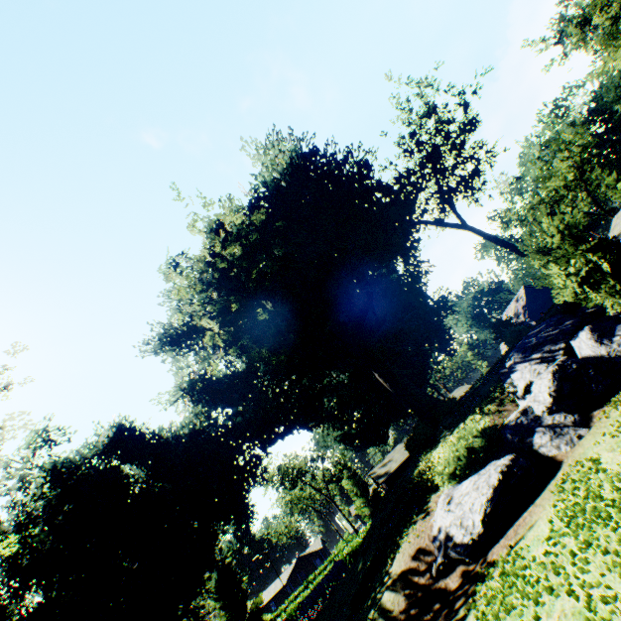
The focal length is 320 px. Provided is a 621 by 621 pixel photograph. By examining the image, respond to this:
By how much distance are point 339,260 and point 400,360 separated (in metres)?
20.7

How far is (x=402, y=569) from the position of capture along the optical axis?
33.7 feet

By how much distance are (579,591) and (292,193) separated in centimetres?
2497

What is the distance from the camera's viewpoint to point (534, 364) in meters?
12.7

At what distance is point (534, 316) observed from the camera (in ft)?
189

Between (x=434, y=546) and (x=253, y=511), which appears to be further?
(x=253, y=511)

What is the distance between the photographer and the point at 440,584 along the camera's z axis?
877 centimetres

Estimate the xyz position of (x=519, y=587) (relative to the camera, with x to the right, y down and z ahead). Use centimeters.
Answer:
(395, 524, 601)

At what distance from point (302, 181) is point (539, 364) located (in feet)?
67.0

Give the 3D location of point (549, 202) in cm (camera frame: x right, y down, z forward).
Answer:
(3821, -1737, 5079)

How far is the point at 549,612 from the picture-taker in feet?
16.0

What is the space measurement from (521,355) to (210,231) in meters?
27.6

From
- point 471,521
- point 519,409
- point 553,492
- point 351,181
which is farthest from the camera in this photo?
point 351,181

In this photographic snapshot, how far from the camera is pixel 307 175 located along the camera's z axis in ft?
82.7

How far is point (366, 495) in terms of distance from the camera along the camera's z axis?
65742 millimetres

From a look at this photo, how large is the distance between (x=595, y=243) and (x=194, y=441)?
34.5 meters

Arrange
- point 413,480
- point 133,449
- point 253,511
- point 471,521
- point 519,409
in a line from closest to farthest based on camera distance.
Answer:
point 471,521 < point 519,409 < point 413,480 < point 133,449 < point 253,511

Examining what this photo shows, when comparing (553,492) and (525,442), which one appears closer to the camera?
(553,492)

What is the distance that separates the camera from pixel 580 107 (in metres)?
70.4

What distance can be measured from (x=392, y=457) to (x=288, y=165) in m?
44.0

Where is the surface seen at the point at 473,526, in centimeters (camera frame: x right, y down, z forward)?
(465, 615, 907)

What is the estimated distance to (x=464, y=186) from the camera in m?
23.9

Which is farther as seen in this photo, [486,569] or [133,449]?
[133,449]
